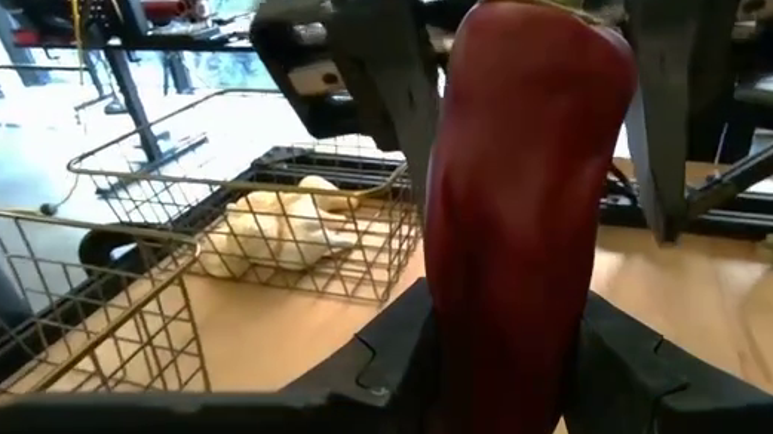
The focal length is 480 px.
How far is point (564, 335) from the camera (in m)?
0.085
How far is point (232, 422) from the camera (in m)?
0.035
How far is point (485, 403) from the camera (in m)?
0.089
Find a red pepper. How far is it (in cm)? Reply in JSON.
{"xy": [517, 211], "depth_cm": 8.0}
